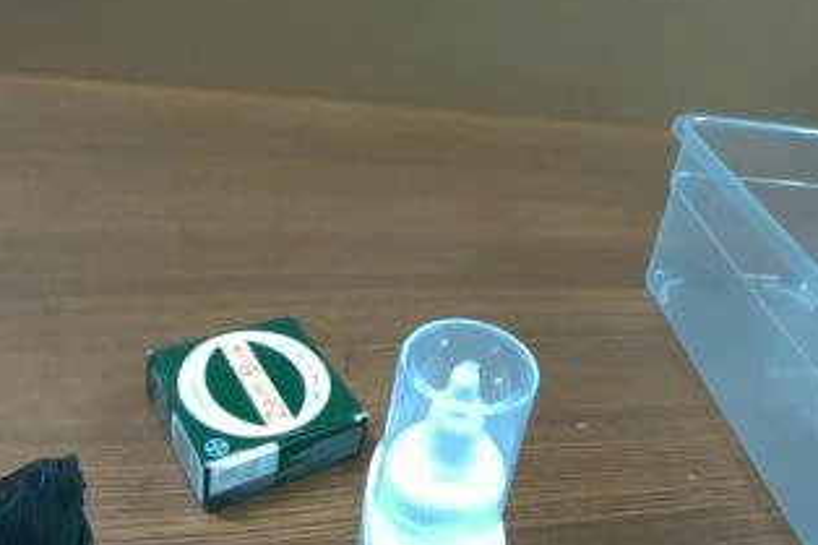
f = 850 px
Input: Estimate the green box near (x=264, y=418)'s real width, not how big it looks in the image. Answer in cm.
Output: 6.4cm, roughly.
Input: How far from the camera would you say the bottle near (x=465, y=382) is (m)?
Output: The camera is 0.178m from the bottle near (x=465, y=382).
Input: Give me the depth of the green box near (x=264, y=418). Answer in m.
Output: It's about 0.308m away.
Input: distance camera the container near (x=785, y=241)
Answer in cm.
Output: 35.3cm from the camera.
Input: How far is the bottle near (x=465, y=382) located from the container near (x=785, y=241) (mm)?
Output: approx 218mm
